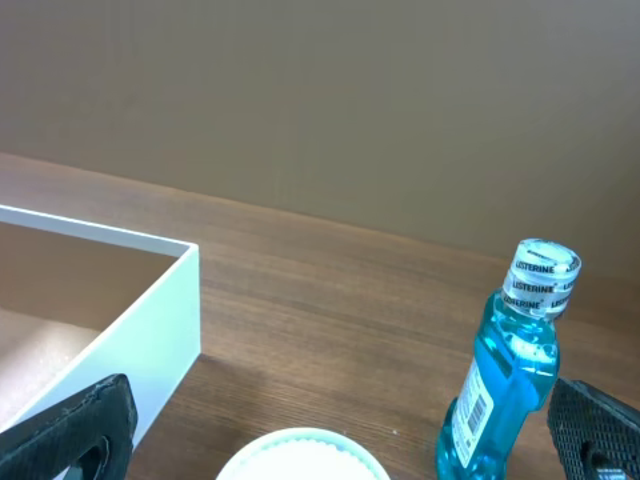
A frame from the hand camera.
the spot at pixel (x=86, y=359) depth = 22 centimeters
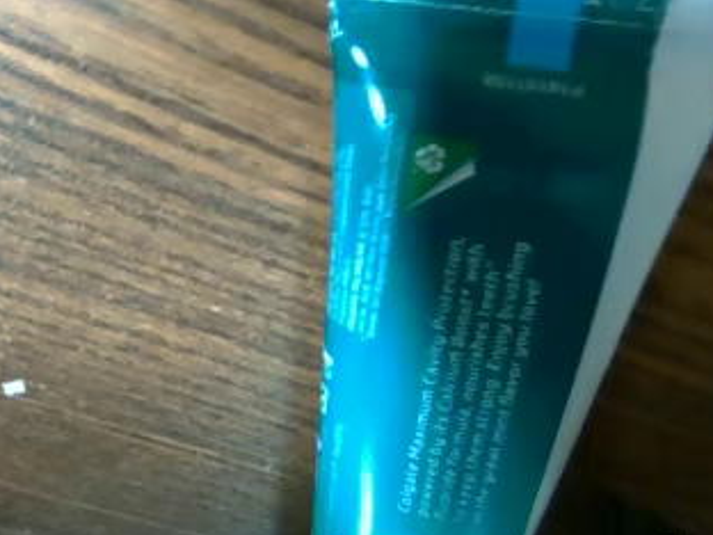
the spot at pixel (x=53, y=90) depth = 6 centimeters
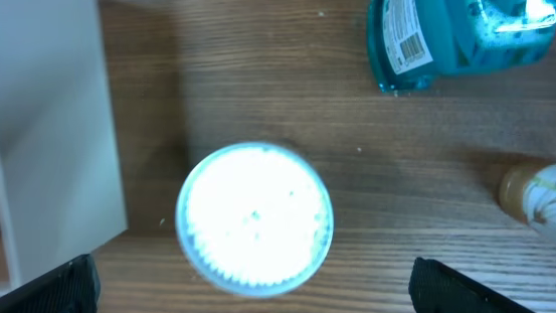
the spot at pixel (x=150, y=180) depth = 25 centimeters
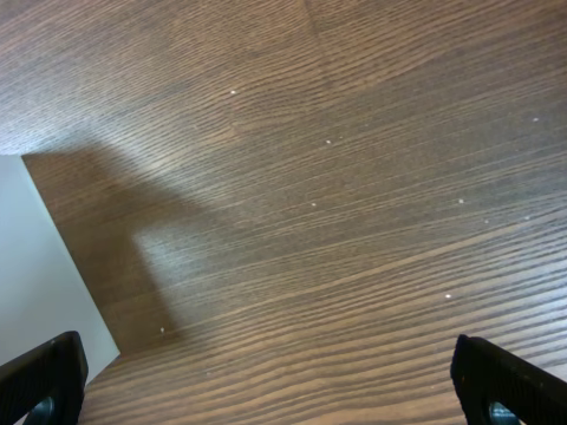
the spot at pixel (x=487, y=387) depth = 8 centimeters
